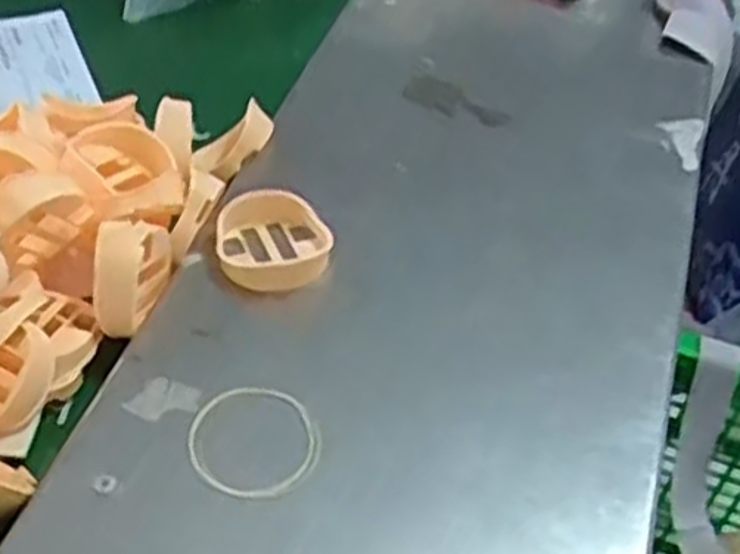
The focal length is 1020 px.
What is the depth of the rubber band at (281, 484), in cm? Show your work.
Opposite edges: (186, 443), (320, 443)
True size ≈ 5.7 cm
Size in the image = 320 - 186 = 134 px
Distance = focal length * true size / size in the image = 1020 * 5.7 / 134 = 43.4 cm
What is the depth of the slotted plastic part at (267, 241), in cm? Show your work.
Opposite edges: (215, 241), (334, 241)
True size ≈ 6.0 cm
Size in the image = 334 - 215 = 119 px
Distance = focal length * true size / size in the image = 1020 * 6.0 / 119 = 51.4 cm
